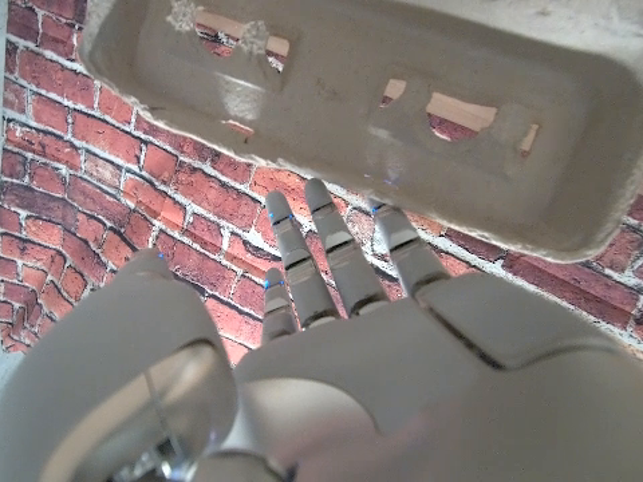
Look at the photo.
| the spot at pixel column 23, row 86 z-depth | 57.9 cm |
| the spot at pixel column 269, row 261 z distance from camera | 56.3 cm |
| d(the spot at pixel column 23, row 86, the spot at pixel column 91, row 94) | 17.1 cm |
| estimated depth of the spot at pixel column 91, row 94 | 57.5 cm |
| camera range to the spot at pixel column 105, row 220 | 63.0 cm |
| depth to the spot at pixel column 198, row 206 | 56.1 cm |
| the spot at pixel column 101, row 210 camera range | 62.9 cm |
